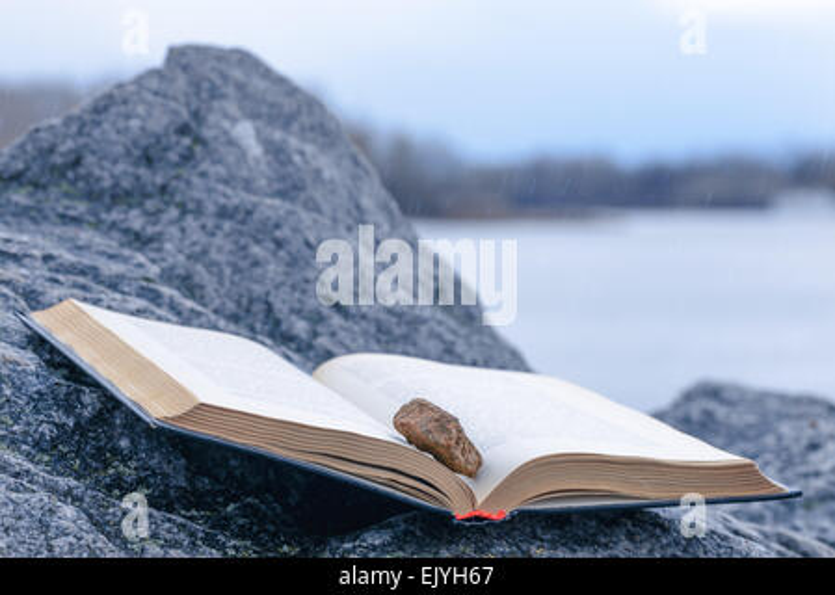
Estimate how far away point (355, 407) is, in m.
0.900
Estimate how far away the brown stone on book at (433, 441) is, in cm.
88.8
